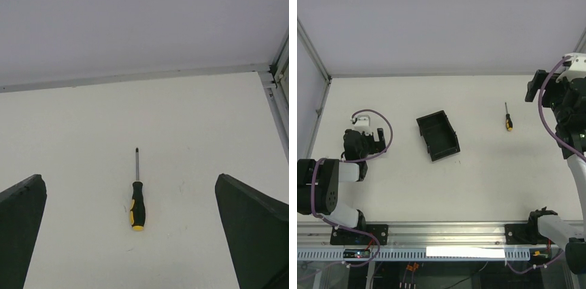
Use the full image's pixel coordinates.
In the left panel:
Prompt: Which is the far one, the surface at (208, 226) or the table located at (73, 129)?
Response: The table located at (73, 129).

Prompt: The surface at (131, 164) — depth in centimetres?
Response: 54.1 cm.

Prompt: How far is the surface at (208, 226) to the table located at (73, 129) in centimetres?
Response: 32.0 cm.

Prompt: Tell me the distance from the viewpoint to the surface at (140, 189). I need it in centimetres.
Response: 50.0 cm.

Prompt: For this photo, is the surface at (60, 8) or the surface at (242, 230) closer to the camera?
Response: The surface at (242, 230).

